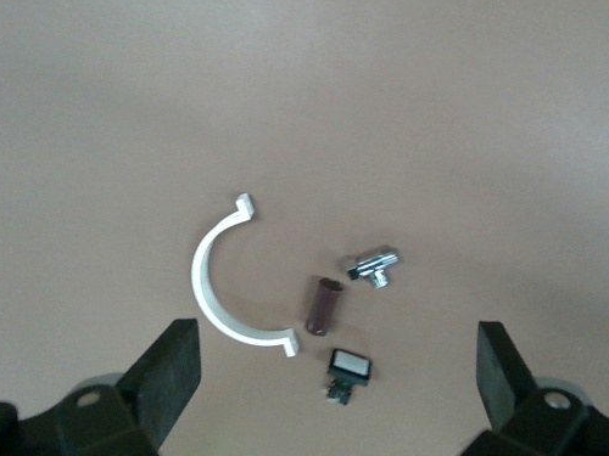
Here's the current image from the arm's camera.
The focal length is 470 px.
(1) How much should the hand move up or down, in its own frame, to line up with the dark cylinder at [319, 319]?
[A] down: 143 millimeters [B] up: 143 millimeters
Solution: [A] down: 143 millimeters
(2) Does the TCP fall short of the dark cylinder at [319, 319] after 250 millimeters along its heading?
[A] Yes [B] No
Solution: [A] Yes
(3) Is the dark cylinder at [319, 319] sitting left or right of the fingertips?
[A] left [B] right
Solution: [A] left
